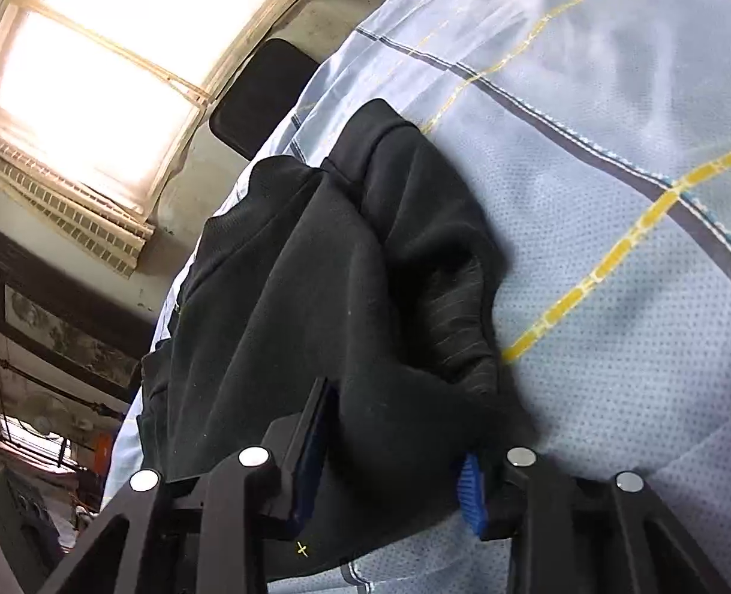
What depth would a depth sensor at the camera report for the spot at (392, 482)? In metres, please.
0.094 metres.
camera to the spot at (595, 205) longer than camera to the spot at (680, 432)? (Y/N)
Y.
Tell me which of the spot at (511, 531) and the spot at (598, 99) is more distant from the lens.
The spot at (598, 99).
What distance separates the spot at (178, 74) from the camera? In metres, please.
1.030 metres.
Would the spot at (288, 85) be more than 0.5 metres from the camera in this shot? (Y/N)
Y.
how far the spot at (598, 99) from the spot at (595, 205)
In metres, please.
0.056 metres.
